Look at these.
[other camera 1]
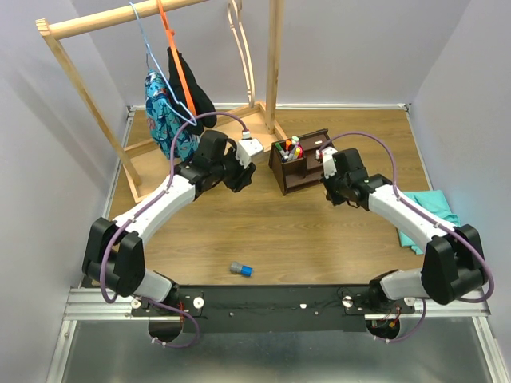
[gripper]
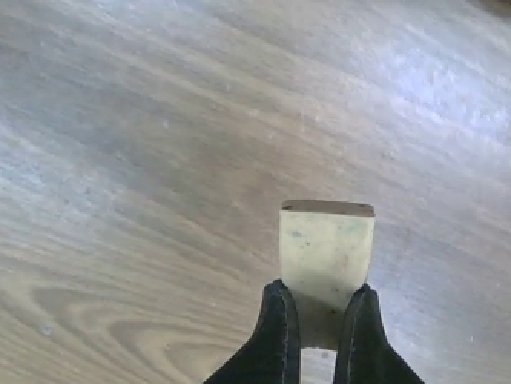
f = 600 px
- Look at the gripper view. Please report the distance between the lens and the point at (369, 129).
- 0.215 meters
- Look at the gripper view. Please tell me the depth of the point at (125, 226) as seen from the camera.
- 0.226 meters
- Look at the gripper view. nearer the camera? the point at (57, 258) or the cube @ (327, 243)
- the cube @ (327, 243)
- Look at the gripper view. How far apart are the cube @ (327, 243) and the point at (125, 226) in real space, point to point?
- 0.108 meters
